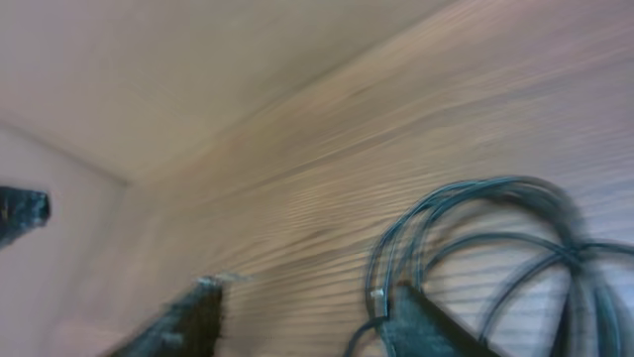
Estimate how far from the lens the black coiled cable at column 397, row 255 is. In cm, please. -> 25.9 centimeters
